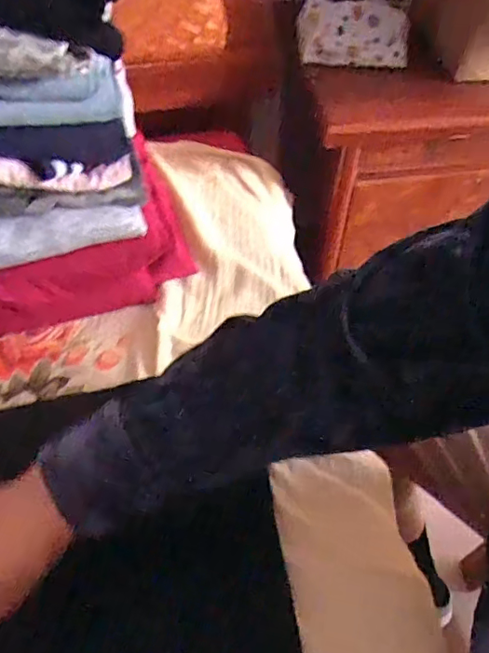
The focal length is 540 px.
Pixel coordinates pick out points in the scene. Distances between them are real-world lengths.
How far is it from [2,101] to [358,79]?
0.415 m

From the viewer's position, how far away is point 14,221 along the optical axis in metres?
0.468

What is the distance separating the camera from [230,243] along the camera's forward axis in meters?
0.598

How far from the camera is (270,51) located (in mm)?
631

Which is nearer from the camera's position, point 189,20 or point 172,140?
point 189,20

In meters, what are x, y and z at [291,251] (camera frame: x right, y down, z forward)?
(0.054, -0.086, 0.619)

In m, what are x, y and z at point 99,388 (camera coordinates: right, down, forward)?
(-0.129, 0.056, 0.495)

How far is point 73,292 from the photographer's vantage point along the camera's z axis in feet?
1.680

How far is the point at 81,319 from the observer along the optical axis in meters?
0.535

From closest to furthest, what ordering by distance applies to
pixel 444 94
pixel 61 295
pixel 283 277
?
1. pixel 61 295
2. pixel 283 277
3. pixel 444 94

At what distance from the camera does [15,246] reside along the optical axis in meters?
0.467

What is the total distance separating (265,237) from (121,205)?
0.598 feet

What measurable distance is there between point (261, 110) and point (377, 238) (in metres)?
0.236

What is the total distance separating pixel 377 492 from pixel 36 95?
1.322 feet

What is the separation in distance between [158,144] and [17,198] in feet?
0.830

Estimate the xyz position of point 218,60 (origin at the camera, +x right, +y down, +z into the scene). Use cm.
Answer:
(-2.9, -30.9, 63.9)

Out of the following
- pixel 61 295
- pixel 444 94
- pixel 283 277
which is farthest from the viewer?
pixel 444 94

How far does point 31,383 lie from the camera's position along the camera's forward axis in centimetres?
49.7

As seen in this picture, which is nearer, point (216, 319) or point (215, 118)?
point (216, 319)

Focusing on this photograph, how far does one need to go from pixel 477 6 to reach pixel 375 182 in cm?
21.0

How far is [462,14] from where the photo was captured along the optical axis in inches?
21.10

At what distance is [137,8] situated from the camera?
0.592 metres

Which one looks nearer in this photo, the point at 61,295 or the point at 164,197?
the point at 61,295
